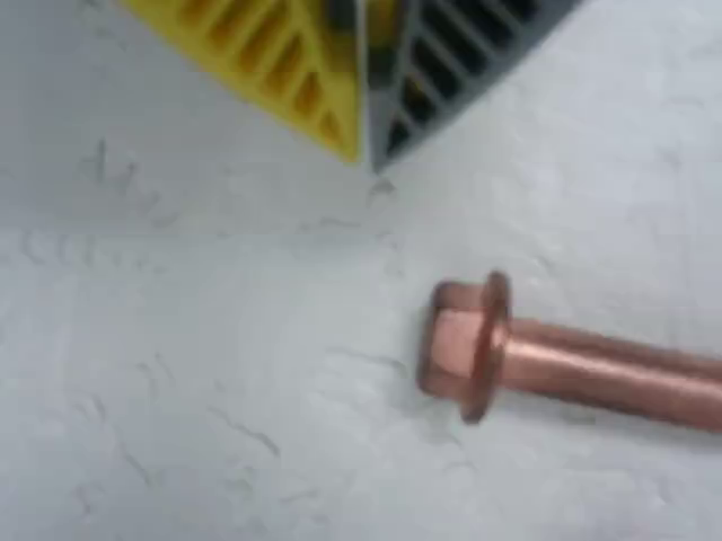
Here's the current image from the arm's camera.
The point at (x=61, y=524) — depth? 5.6 inches
